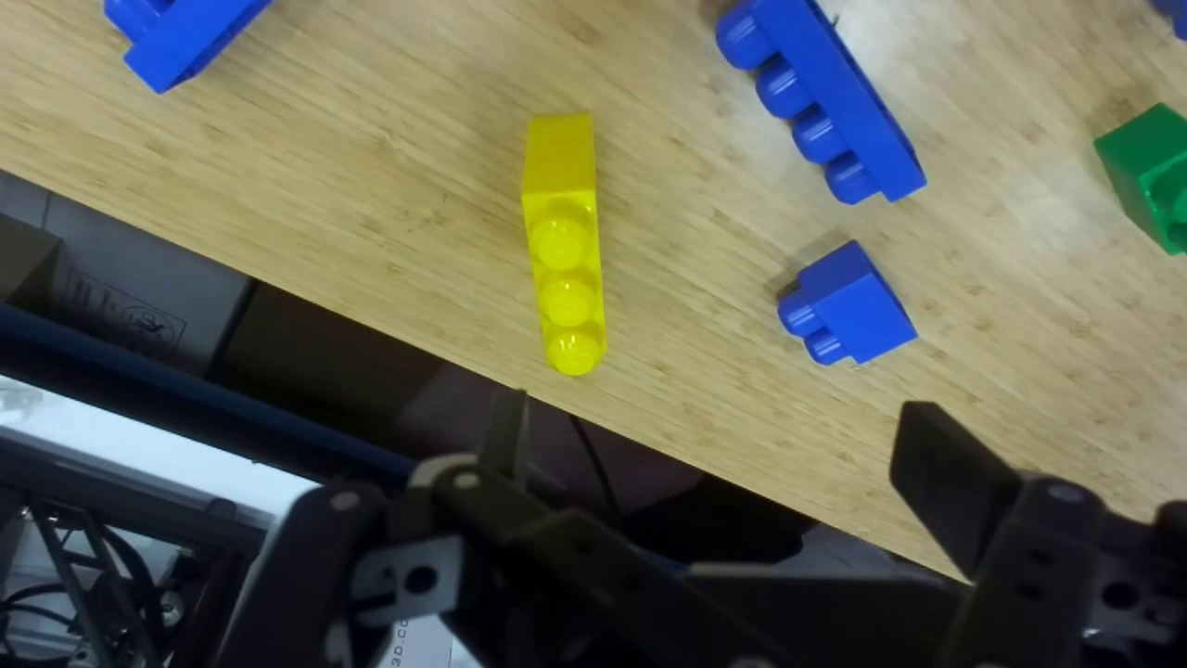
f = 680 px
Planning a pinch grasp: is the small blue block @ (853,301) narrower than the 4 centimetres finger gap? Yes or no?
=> No
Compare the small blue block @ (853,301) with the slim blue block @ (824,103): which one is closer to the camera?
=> The slim blue block
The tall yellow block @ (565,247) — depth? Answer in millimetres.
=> Approx. 276 millimetres
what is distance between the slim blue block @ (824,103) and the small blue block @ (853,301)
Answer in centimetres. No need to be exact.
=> Approx. 12 centimetres
